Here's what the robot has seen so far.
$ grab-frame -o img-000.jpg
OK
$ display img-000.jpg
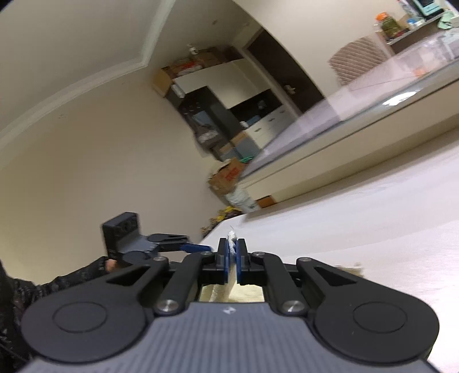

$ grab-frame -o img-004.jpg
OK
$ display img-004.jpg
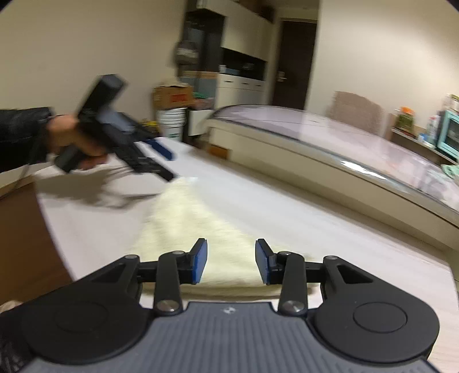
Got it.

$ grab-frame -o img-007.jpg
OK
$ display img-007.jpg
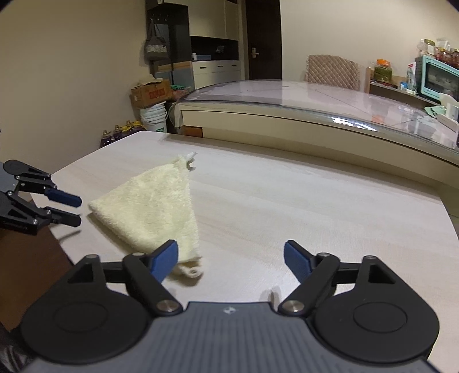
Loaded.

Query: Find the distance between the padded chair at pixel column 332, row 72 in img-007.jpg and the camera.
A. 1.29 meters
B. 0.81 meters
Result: A.
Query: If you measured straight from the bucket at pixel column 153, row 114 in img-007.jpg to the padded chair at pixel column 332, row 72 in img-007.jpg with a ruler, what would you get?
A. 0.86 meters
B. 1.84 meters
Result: B.
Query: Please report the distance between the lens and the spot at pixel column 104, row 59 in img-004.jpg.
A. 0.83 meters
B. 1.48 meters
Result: B.
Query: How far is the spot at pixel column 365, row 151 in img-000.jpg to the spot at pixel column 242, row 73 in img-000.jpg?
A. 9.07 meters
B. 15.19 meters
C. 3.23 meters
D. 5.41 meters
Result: C.
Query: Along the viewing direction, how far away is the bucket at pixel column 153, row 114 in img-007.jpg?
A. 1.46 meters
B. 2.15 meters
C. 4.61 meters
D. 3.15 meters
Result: B.
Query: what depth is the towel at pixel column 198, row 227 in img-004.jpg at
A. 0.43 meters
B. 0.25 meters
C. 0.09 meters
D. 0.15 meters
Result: B.
